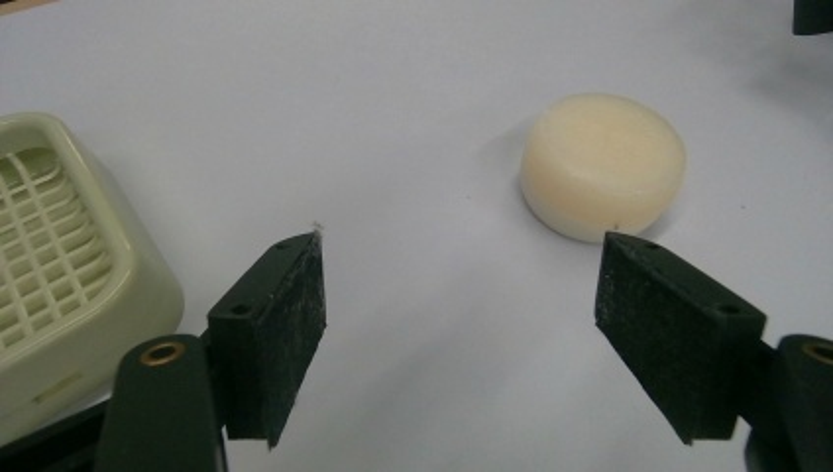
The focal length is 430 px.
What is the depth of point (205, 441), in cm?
5.0
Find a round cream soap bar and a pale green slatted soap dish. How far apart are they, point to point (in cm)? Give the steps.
Round cream soap bar: at (600, 166), depth: about 16.9 cm
Pale green slatted soap dish: at (59, 274), depth: about 16.1 cm
Difference in the image plane: about 21.3 cm
Depth difference = 16.9 - 16.1 = 0.8 cm
Straight-line distance = sqrt(difference in the image plane^2 + depth difference^2) = sqrt(21.3^2 + 0.8^2) = 21.3 cm
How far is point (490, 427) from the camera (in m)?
0.145
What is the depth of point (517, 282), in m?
0.177
